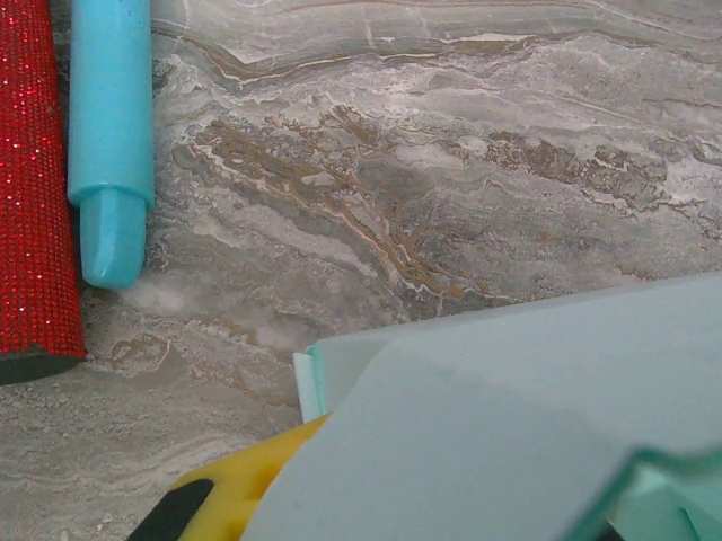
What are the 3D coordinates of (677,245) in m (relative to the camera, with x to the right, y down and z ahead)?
(0.181, -0.015, 0.254)

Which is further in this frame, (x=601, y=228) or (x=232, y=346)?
(x=601, y=228)

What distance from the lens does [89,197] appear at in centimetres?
17.5

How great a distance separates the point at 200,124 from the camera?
225mm

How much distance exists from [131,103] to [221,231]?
0.07m

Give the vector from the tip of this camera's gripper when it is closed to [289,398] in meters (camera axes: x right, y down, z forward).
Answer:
(-0.033, 0.018, 0.091)

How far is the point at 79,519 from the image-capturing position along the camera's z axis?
0.15 metres

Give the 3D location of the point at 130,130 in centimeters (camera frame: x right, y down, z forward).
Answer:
(-10.0, -6.0, 18.5)

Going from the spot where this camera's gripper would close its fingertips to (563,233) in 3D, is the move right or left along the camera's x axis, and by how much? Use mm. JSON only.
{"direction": "right", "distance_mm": 107}

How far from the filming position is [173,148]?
21.7 cm

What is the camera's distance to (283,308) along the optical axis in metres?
0.20

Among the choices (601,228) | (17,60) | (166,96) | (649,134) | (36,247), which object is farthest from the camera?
(649,134)

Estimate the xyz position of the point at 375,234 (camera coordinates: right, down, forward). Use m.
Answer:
(0.004, -0.018, 0.220)

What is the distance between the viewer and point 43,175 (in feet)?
0.55

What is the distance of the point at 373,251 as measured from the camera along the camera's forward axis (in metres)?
0.22

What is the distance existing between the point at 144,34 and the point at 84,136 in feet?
0.22

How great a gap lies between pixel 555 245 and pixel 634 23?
21.8cm

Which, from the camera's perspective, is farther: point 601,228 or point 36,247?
point 601,228

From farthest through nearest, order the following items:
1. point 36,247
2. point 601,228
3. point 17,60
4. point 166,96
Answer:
1. point 601,228
2. point 166,96
3. point 17,60
4. point 36,247

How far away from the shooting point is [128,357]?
0.584 ft

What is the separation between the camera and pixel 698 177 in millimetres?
279

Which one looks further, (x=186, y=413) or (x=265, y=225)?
(x=265, y=225)

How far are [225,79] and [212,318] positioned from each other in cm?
13.4

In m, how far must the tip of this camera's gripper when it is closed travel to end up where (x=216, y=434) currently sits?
0.10

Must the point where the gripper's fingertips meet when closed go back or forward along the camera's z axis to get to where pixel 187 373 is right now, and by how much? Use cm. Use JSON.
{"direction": "forward", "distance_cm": 8.7}

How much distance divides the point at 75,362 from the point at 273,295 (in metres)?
0.08

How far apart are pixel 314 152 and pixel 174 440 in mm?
149
